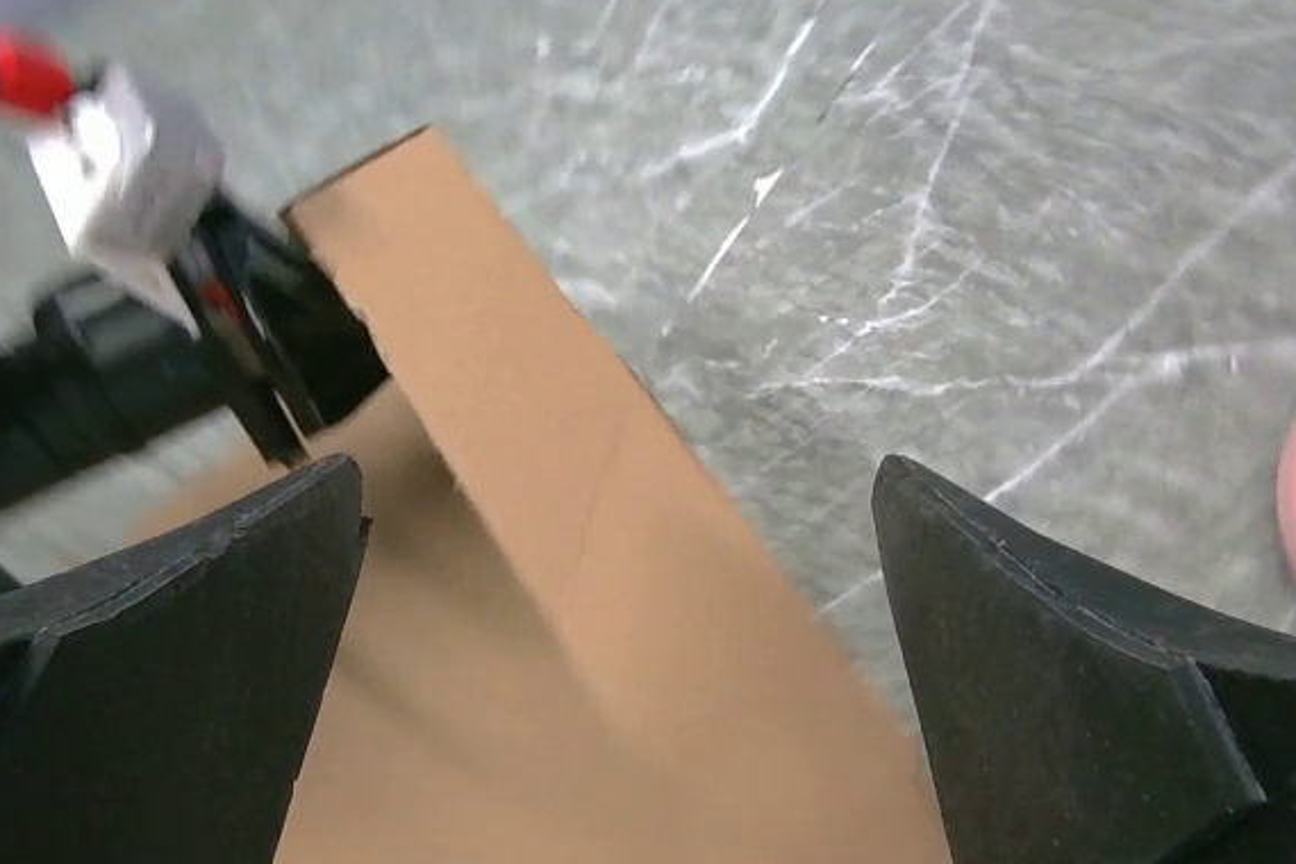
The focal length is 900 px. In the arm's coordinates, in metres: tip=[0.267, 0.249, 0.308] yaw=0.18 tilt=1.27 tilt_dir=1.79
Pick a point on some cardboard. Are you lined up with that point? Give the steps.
Cardboard: pixel (765, 783)
Spot straight below the gripper: (674, 577)
Offset right in the picture ~ 0.022 m
Offset up in the picture ~ -0.051 m
Picture right, in the arm's axes = (cos(yaw), sin(yaw)) = (cos(0.18), sin(0.18)) = (0.984, 0.179)
Picture up, in the arm's axes = (-sin(yaw), cos(yaw)) = (-0.179, 0.984)
Move = offset right * picture right + offset up * picture up = 0.022 * (0.984, 0.179) + (-0.051) * (-0.179, 0.984) = (0.031, -0.046) m
New position = tip + move = (0.267, 0.249) + (0.031, -0.046) = (0.298, 0.203) m
Length of the move = sqrt(0.031**2 + (-0.046)**2) = 0.055 m
Lined up (within 0.02 m)? 0.055 >= 0.02, so no
